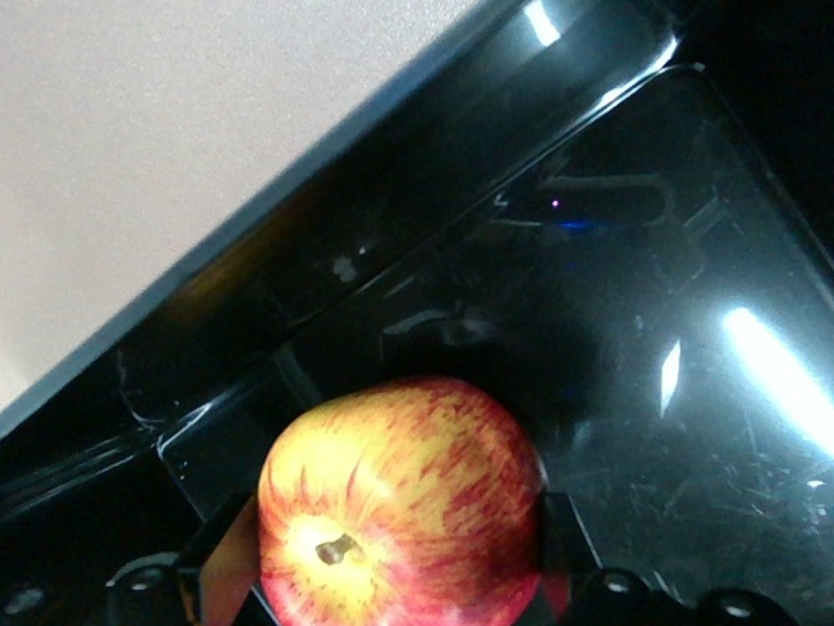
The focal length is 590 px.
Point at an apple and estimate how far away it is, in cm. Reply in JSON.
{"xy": [397, 491], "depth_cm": 12.7}
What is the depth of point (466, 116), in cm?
10.0
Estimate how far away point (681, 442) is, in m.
0.172
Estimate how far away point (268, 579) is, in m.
0.142
